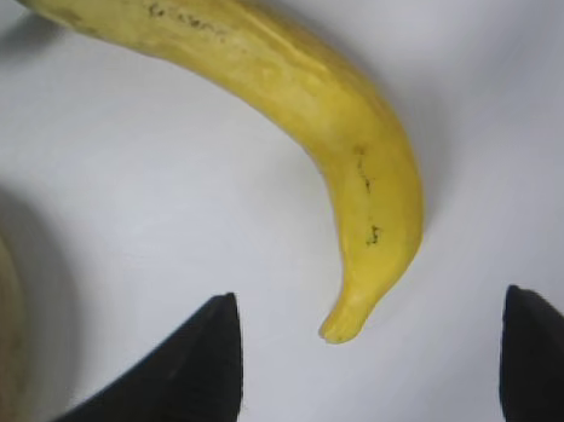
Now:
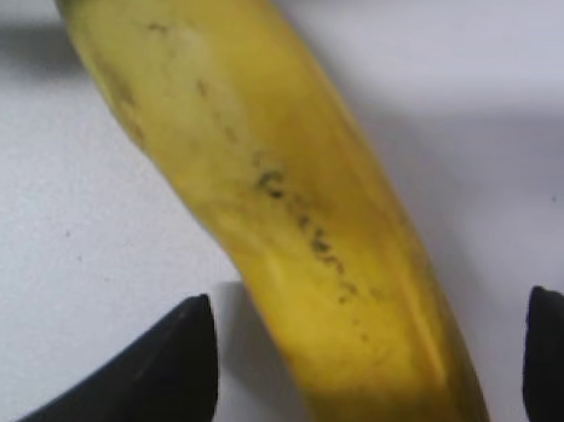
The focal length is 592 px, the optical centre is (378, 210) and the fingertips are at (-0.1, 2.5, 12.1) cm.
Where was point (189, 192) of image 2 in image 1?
[129, 41]
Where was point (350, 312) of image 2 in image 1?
[229, 43]
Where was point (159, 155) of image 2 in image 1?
[106, 34]
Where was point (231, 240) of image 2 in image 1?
[160, 48]
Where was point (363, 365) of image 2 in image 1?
[253, 63]
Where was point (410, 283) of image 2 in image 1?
[248, 13]
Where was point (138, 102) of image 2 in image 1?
[80, 16]
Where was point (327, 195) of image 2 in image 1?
out of view
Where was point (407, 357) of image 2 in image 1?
[269, 46]
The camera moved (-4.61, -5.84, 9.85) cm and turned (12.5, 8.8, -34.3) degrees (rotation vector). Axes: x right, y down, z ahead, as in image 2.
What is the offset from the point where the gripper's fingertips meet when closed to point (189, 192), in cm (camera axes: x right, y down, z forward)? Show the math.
Same point in image 1: (129, 41)
Lens distortion: small
Without the rotation = (129, 41) rotated by (-12.5, -8.8, 34.3) degrees = (145, 26)
Parallax in y = 26 - 192 = -166 px
Pixels from centre = 26 - 210 = -184 px
Depth = (focal length · move down - pixels from centre · move ahead) / parallax = (592 · (-5.84) - (-184) · 9.85) / (-166) = (-3457.28 - (-1812.4)) / (-166) = -1644.88 / (-166) = 9.9 cm
Right of the camera = (x - centre x) · depth / focal length = (189 - 378) · 9.9 / 592 = -3.2 cm
Down from the camera = (y - centre y) · depth / focal length = (192 - 210) · 9.9 / 592 = -0.3 cm
From the fingertips = (right, down, depth) - fingertips = (-3.2, -0.3, 9.9) - (-0.1, 2.5, 12.1) = (-3.1, -2.8, -2.2) cm
Between the fingers? no
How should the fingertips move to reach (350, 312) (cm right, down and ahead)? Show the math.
Same point in image 1: (229, 43)
Lens distortion: small
Without the rotation = (229, 43) rotated by (-12.5, -8.8, 34.3) degrees = (227, 86)
Parallax in y = 86 - 312 = -226 px
Pixels from centre = 86 - 210 = -124 px
Depth = (focal length · move down - pixels from centre · move ahead) / parallax = (592 · (-5.84) - (-124) · 9.85) / (-226) = (-3457.28 - (-1221.4)) / (-226) = -2235.88 / (-226) = 9.9 cm
Right of the camera = (x - centre x) · depth / focal length = (350 - 378) · 9.9 / 592 = -0.5 cm
Down from the camera = (y - centre y) · depth / focal length = (312 - 210) · 9.9 / 592 = 1.7 cm
From the fingertips = (right, down, depth) - fingertips = (-0.5, 1.7, 9.9) - (-0.1, 2.5, 12.1) = (-0.4, -0.8, -2.2) cm
Between the fingers? maybe
